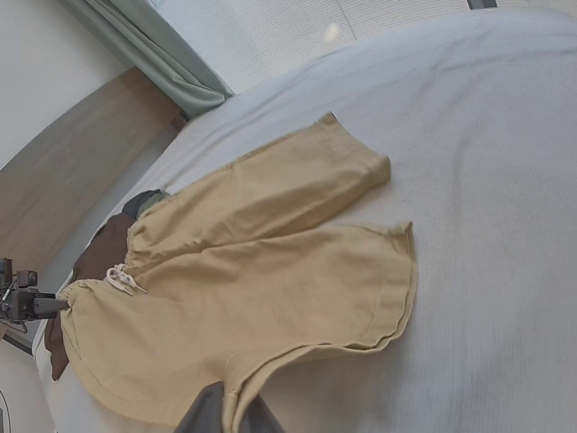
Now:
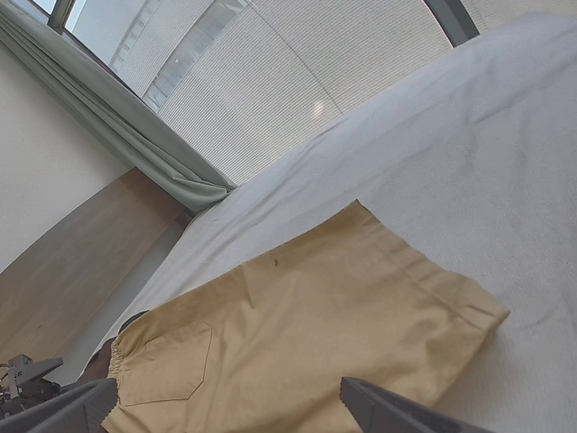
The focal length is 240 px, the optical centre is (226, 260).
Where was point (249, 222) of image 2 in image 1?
[244, 123]
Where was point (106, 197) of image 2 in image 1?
[105, 94]
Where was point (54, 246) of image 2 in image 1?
[54, 140]
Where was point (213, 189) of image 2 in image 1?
[211, 94]
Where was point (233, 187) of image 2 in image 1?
[231, 95]
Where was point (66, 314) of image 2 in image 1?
[66, 203]
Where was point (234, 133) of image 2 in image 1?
[239, 42]
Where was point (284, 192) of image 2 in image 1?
[278, 100]
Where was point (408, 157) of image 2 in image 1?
[380, 86]
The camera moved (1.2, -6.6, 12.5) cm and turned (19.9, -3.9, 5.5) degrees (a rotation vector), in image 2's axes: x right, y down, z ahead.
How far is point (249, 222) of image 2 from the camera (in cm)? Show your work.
In image 1: (244, 123)
Lens distortion: too large to triangulate
Estimated depth ≈ 60.9 cm
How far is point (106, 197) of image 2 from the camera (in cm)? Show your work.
In image 1: (105, 94)
Lens distortion: too large to triangulate
Estimated depth ≈ 112.7 cm
